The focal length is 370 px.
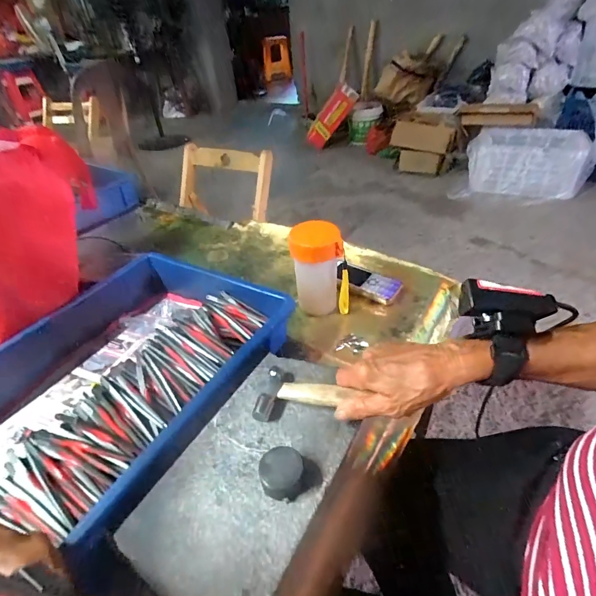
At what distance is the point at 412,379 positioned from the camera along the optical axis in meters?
0.316

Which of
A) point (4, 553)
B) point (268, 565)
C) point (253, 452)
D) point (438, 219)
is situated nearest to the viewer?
point (4, 553)

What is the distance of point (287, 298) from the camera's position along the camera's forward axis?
1.604ft

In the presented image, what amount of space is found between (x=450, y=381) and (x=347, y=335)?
23.8 centimetres

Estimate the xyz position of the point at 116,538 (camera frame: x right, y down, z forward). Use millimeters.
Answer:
(-144, 191, 297)

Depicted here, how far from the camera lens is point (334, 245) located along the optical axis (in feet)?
1.632

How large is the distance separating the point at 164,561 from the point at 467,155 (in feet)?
7.814

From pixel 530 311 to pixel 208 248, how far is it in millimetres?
588

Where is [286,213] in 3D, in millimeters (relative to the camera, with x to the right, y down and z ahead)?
(-53, -378, 1669)

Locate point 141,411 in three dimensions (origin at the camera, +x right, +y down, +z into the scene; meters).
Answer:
(-0.162, 0.117, 0.388)

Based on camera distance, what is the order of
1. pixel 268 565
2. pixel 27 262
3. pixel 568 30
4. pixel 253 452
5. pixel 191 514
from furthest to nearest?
pixel 568 30 → pixel 27 262 → pixel 253 452 → pixel 191 514 → pixel 268 565

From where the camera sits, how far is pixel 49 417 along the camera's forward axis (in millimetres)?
450

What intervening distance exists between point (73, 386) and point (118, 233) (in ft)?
1.354

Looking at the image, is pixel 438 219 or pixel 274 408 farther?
pixel 438 219

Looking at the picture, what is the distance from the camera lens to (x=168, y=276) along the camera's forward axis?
1.955 ft

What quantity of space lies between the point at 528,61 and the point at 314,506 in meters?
2.644

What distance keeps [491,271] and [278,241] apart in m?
1.110

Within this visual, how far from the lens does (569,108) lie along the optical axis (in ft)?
6.571

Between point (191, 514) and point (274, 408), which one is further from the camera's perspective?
point (274, 408)

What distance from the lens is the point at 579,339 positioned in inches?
12.33

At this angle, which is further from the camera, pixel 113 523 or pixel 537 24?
pixel 537 24

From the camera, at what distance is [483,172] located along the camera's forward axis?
2025mm

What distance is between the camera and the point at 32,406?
0.461 meters
